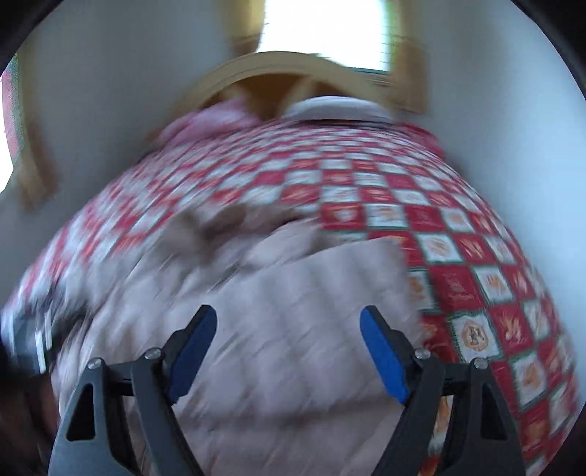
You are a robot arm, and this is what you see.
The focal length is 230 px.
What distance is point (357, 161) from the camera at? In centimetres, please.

65.2 centimetres

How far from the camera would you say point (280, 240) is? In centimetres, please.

29.8 centimetres

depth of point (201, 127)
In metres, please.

1.065 metres

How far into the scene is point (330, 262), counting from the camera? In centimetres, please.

25.6 centimetres

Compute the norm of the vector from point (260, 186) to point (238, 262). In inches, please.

11.9 inches

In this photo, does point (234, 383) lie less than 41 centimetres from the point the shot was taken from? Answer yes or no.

Yes

